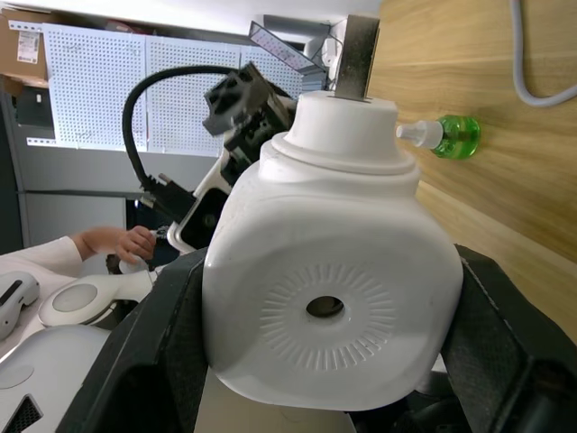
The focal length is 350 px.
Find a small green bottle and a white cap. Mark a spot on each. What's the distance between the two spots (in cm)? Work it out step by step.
Small green bottle: at (452, 137), depth ≈ 35.0 cm
White cap: at (425, 134), depth ≈ 34.7 cm
Gap across the image ≈ 2.8 cm
Depth gap = 35.0 − 34.7 = 0.3 cm
Straight-line distance = √(gap across the image² + depth gap²) = √(2.8² + 0.3²) = 2.8 cm
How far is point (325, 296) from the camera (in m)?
0.083
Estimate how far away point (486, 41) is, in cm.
35.5
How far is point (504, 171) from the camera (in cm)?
32.9
